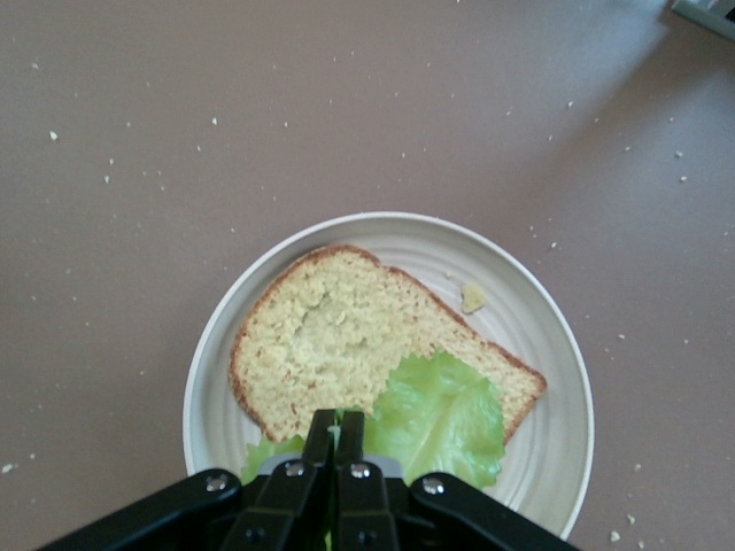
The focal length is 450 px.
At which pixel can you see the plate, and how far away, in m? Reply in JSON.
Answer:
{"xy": [551, 346], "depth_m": 0.244}

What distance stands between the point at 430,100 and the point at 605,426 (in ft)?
0.756

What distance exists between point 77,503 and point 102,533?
6.08 inches

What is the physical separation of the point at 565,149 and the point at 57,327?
32.6cm

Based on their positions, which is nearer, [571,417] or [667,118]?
[571,417]

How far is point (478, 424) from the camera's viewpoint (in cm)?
18.0

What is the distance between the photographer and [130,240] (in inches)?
9.92

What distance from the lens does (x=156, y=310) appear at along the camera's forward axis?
0.793 feet

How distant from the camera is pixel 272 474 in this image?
11.7 cm

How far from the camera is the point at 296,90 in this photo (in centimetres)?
29.3

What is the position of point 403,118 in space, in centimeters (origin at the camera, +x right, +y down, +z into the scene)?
(2.2, -10.6, 29.5)

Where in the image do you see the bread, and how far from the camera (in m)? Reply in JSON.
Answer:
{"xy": [334, 346], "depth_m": 0.225}

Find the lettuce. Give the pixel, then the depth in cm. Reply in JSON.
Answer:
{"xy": [442, 414], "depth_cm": 18.0}

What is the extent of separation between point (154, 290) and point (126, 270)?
20 mm

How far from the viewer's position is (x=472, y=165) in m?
0.289

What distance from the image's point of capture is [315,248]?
0.239 meters

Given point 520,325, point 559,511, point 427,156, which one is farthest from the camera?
point 427,156

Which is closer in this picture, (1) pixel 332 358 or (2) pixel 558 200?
(1) pixel 332 358

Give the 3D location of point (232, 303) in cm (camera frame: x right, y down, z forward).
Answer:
(-6.9, 1.3, 22.1)

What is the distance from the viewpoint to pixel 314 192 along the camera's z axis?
273 millimetres
